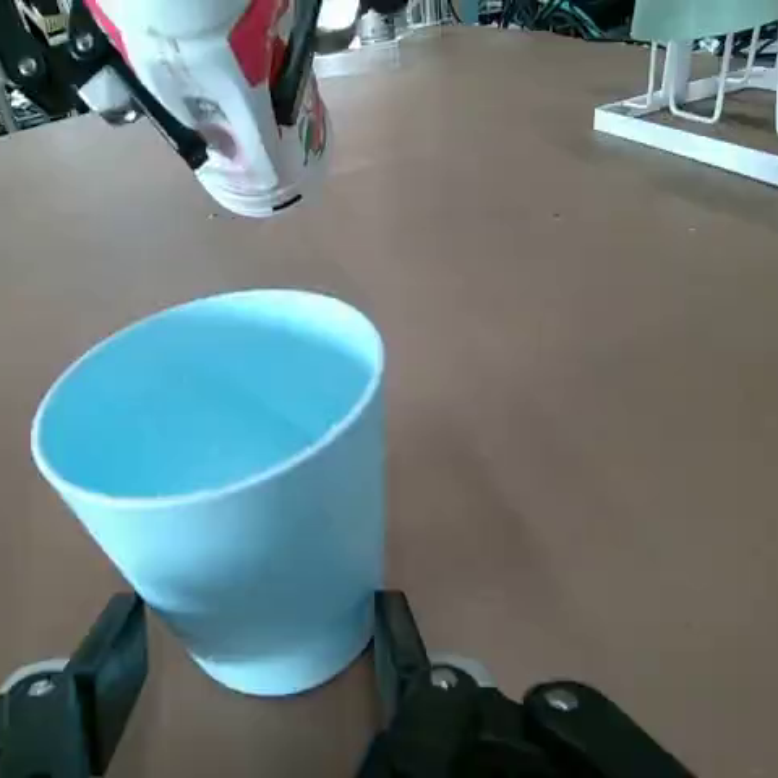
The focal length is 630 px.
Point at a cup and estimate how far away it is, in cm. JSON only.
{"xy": [208, 441], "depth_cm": 17.4}
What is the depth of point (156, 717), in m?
0.16
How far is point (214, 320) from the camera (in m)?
0.16
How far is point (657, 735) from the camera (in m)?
0.14
